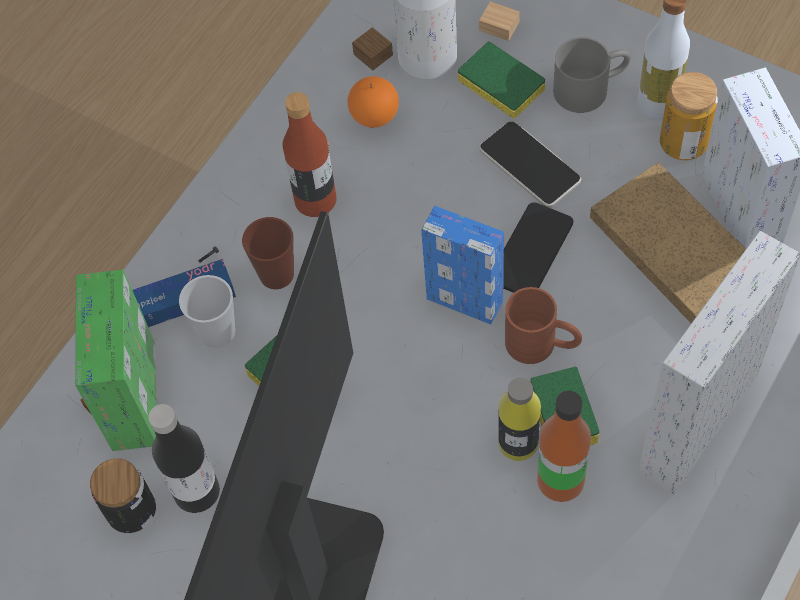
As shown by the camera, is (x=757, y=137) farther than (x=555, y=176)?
No

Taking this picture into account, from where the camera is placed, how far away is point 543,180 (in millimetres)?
2101

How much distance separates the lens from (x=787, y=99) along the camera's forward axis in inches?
84.86

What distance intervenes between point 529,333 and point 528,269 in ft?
0.526

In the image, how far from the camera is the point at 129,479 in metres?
1.815

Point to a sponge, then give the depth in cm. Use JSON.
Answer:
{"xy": [501, 79], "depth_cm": 216.8}

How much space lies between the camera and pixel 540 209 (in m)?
2.079

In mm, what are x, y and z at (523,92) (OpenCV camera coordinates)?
(178, -299, 2155)

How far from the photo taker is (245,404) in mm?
1968

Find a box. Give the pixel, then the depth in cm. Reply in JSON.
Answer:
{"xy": [753, 158], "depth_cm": 188.3}

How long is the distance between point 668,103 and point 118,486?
89.0 cm

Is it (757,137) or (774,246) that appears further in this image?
(757,137)

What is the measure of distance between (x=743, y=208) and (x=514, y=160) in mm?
335

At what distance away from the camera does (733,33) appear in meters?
3.118

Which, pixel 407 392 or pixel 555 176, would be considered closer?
pixel 407 392

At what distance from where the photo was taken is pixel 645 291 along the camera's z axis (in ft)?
6.616

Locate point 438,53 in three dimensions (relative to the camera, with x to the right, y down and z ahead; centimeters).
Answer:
(5.6, -35.6, 216.1)

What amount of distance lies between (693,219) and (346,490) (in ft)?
1.967

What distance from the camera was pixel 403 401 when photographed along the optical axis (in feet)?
6.422
